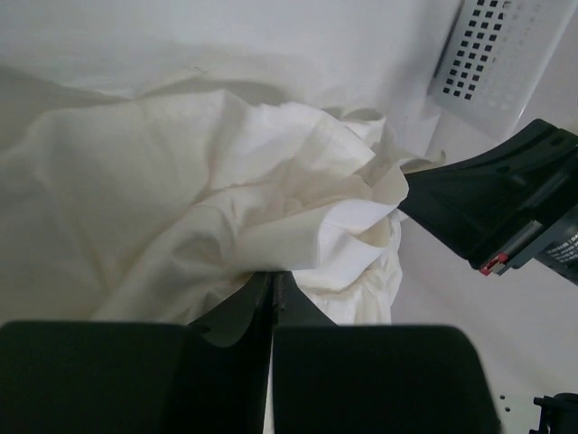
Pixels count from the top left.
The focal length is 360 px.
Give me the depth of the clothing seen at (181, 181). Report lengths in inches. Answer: About 4.2in.
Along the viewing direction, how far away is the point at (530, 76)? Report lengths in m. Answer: Around 0.356m.
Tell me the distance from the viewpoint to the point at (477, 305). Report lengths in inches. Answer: I'd say 31.1in.
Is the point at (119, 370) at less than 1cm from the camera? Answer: no
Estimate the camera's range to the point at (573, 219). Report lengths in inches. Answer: I'd say 8.6in.
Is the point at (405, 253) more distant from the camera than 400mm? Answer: yes
